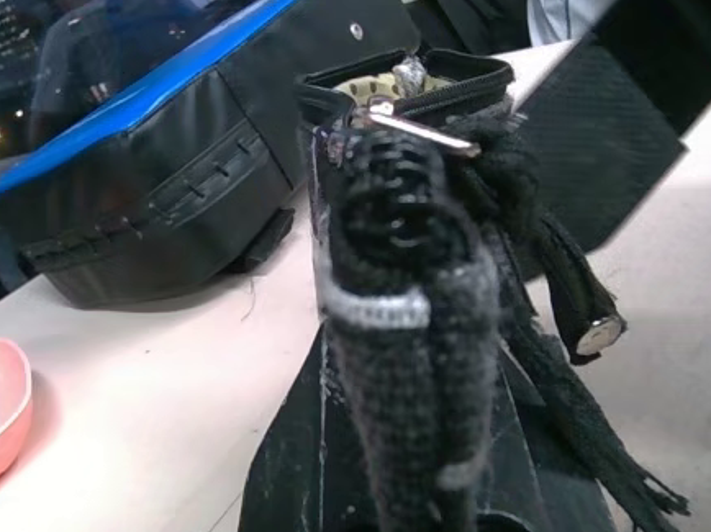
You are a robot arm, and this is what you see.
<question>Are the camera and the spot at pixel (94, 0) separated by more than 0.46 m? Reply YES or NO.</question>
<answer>YES</answer>
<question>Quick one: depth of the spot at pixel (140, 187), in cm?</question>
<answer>approximately 37.2 cm</answer>
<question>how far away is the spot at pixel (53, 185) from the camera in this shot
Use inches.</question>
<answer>approximately 15.5 in</answer>
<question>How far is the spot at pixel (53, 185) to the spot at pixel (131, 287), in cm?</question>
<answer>approximately 8.2 cm</answer>
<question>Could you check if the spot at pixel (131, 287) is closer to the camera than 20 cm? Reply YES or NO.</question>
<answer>NO</answer>
